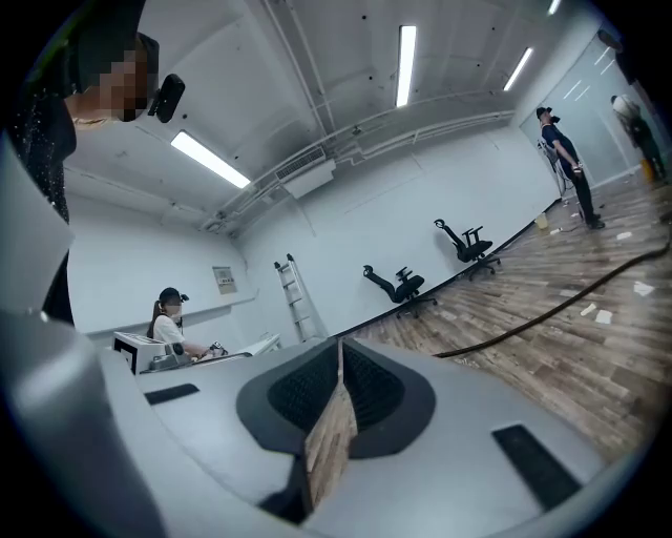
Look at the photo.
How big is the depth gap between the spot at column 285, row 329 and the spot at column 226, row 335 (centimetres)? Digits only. 98
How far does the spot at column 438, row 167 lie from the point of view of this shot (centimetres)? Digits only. 281
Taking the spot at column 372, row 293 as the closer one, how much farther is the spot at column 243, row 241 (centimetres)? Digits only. 57
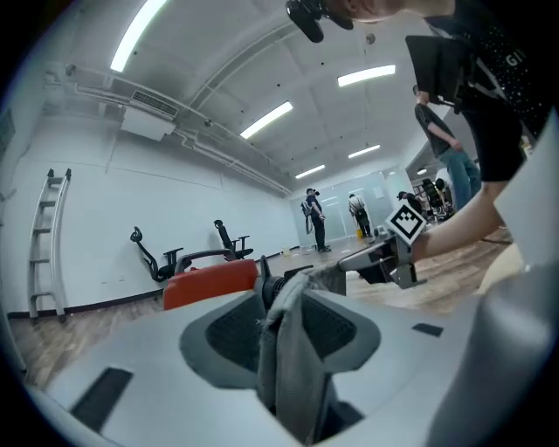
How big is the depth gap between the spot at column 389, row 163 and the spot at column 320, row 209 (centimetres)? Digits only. 140
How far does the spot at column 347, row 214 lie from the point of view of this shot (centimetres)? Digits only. 546
